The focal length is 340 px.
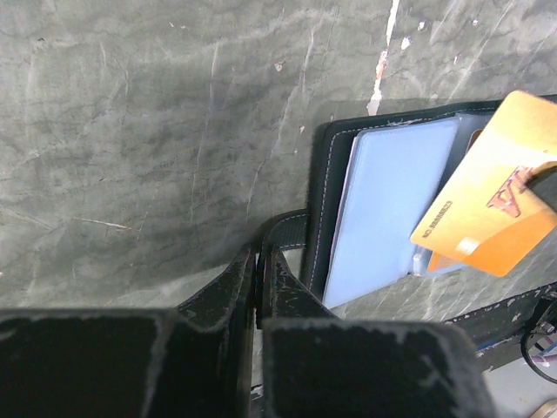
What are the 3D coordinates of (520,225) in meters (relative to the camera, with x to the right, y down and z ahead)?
(0.115, 0.007, 0.161)

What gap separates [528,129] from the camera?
13.9cm

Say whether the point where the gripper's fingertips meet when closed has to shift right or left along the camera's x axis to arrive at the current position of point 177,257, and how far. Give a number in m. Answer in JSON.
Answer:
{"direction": "left", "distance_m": 0.042}

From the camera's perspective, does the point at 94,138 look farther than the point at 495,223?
No

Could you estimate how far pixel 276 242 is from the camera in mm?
152

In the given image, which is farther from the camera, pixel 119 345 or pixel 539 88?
pixel 539 88

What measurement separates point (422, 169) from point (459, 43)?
0.054 metres

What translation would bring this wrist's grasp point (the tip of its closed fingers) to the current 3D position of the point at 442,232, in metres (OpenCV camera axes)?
(0.083, -0.008, 0.024)

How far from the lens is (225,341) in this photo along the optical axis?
64 mm

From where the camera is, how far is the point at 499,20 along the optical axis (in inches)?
5.71

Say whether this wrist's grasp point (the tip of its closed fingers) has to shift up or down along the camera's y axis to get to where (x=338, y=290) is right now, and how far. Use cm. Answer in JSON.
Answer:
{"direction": "down", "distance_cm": 2.2}

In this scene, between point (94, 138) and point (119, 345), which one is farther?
point (94, 138)

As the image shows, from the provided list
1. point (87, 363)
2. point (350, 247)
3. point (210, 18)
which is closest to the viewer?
point (87, 363)

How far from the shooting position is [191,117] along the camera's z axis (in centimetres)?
11.3

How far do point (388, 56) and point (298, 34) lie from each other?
1.59 inches

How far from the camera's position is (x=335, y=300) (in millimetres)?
177

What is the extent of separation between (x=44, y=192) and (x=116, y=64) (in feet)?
0.151

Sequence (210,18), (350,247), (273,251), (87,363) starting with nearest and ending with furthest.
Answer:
(87,363)
(210,18)
(273,251)
(350,247)

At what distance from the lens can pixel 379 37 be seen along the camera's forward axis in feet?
0.415

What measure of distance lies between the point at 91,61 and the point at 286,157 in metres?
0.072

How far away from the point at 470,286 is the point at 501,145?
0.508 feet

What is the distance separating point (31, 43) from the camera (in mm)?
87

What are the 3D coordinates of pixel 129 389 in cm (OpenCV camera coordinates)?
(-1.4, 1.7, 3.3)

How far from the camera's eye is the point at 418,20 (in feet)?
0.424

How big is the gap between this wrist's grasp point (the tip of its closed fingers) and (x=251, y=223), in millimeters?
19

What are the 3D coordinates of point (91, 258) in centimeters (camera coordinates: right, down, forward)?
(-6.8, 1.7, 12.3)

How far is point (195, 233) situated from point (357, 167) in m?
0.069
